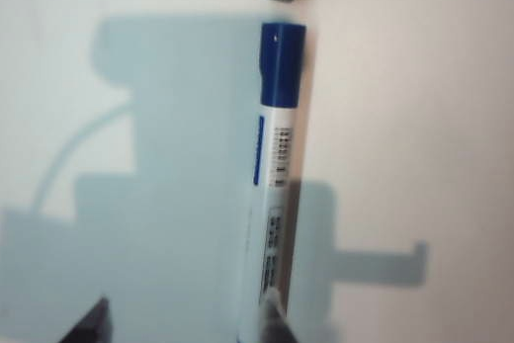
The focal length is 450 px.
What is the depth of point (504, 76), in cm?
16.8
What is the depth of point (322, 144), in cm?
18.4
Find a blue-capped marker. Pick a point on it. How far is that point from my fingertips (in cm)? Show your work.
Where the fingertips would meet: pixel (184, 316), depth ~ 9.5 cm
Blue-capped marker: pixel (283, 39), depth ~ 16.4 cm
Forward = object depth - fingertip depth = 16.4 - 9.5 = 6.9 cm
Right of the fingertips ~ 2.9 cm
Down from the fingertips ~ -7.4 cm
Total distance = sqrt(forward**2 + right**2 + down**2) = sqrt(6.9**2 + 2.9**2 + (-7.4)**2) = 10.5 cm
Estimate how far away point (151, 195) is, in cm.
20.1
